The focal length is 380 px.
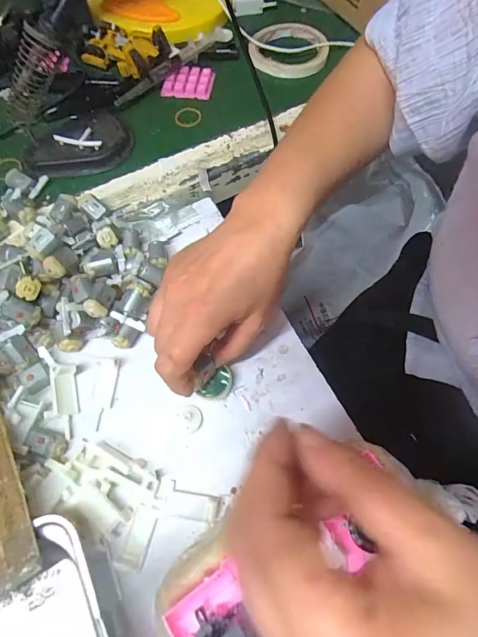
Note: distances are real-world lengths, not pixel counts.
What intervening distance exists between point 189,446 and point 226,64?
47.0 cm

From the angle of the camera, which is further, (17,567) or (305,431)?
(17,567)

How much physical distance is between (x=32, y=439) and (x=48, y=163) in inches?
11.01

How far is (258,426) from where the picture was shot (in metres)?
0.30

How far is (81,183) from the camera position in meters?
0.41

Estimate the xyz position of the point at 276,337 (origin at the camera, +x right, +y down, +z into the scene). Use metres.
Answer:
(0.033, 0.017, 0.330)

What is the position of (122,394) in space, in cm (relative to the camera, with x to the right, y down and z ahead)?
(-9.9, 6.4, 31.7)

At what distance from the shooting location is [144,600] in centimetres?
25.8

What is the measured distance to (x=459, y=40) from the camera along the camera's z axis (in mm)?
238

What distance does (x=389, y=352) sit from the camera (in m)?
0.38

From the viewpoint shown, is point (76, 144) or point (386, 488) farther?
point (76, 144)

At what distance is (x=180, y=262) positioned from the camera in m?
0.27

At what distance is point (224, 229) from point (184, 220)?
0.13 m

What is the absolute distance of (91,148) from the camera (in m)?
0.40

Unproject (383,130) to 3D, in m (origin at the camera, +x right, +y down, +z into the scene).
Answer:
(0.122, -0.160, 0.319)

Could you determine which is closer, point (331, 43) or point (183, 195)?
point (183, 195)

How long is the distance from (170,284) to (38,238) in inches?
5.66

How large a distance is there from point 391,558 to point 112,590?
0.728ft

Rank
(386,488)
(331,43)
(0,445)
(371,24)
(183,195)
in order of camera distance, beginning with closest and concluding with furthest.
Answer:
(386,488), (0,445), (371,24), (183,195), (331,43)

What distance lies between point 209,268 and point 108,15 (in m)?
0.45

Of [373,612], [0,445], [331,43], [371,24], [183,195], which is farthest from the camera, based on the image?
[331,43]

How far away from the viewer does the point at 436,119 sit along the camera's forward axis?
26.9cm

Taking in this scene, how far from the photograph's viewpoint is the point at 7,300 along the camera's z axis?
0.31 m
